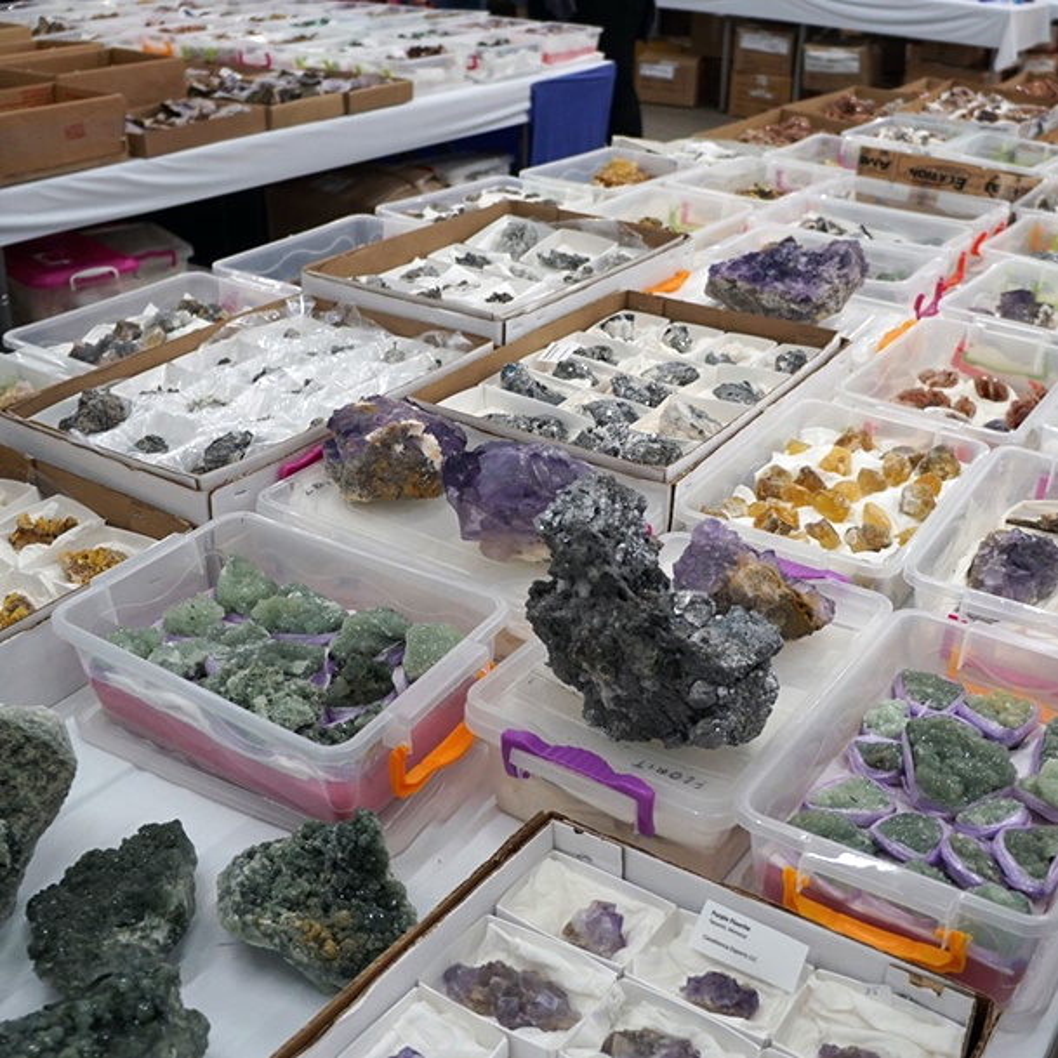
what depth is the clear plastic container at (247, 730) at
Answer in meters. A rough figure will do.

I'd estimate 1.42 meters.

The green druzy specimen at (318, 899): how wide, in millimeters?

The green druzy specimen at (318, 899): about 136 millimeters.

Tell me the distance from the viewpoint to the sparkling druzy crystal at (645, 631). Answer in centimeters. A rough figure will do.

The depth is 135 centimeters.

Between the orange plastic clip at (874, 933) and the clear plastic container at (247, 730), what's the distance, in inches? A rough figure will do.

approx 19 inches

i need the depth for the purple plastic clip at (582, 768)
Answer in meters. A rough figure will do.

Estimated at 1.39 meters.

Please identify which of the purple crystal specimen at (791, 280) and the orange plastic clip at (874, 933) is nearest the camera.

The orange plastic clip, it seems.

